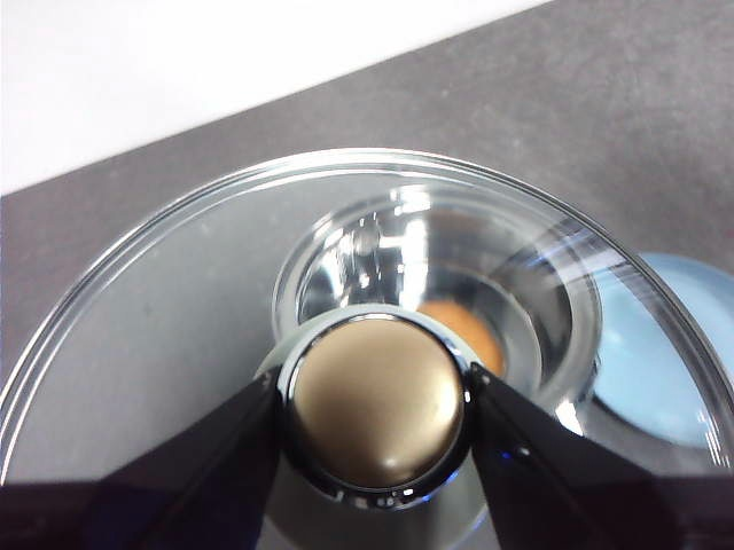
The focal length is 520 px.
Between the spot at pixel <9, 78> and the spot at pixel <115, 233>, how far is it? Use m. I'd say 0.205 m.
Between the spot at pixel <641, 452> and the spot at pixel <200, 285>, how far is it? Use m. I'd say 0.406 m.
Between the spot at pixel <443, 328> and the spot at pixel <29, 130>, how far is it? Use m. I'd say 0.717 m.
Depth estimate for the spot at pixel <705, 418>, please. Use m. The spot at pixel <705, 418> sits about 0.153 m away.
Can you tell how far the spot at pixel <641, 452> is from the camera? Use m. I'd estimate 0.437 m.
Tell me whether the spot at pixel <443, 328> is closer to the camera than the spot at pixel <115, 233>. Reply YES or NO. YES
